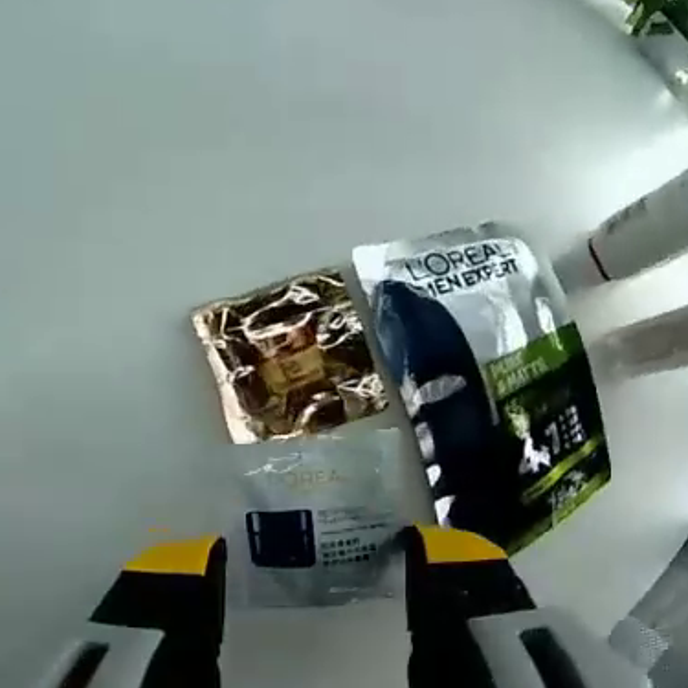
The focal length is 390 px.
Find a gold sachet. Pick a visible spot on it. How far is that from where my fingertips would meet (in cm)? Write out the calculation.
Where the fingertips would meet: pixel (287, 505), depth ≈ 12.4 cm
Gold sachet: pixel (288, 358), depth ≈ 15.0 cm
Ahead = object depth − fingertip depth = 15.0 − 12.4 = 2.6 cm
Right of the fingertips ≈ 0.0 cm
Down from the fingertips ≈ -4.9 cm
Total distance = √(ahead² + right² + down²) = √(2.6² + 0.0² + (-4.9)²) = 5.5 cm
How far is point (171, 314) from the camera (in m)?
0.15
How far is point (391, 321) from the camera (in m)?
0.15
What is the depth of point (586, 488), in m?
0.16
